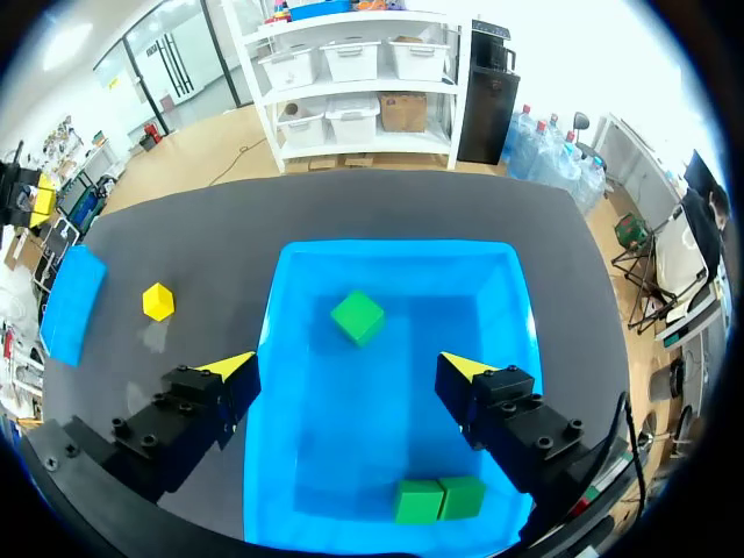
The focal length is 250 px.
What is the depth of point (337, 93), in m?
1.244
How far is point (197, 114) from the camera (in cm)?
238.7
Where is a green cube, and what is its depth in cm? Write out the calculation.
Pixel: (357, 314)
Endpoints: (344, 331), (374, 302)
Apparent size = √((374 − 344)² + (331 − 302)²) = 42 px
Physical size ≈ 3.2 cm
Distance from the camera = focal length × physical size / apparent size = 250 × 3.2 / 42 = 19.0 cm
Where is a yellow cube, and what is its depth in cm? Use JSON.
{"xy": [158, 305], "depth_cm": 21.1}
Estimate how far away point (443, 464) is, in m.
0.138
